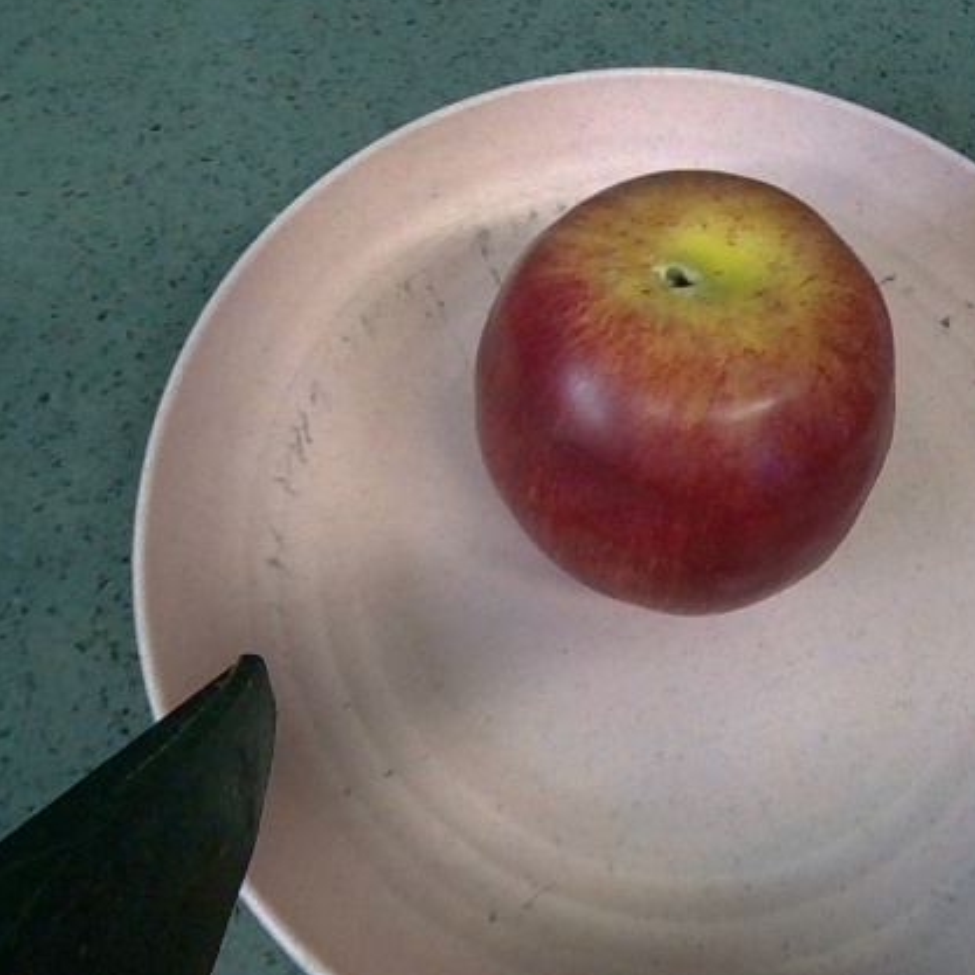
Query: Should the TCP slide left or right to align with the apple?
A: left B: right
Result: B
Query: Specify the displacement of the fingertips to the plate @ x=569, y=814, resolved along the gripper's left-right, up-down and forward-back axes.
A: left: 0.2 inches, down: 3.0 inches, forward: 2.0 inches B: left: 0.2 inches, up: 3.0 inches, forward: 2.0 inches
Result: A
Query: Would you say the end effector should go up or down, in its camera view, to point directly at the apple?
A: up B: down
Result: A
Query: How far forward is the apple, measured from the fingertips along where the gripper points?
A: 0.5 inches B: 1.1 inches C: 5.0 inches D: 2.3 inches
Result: D
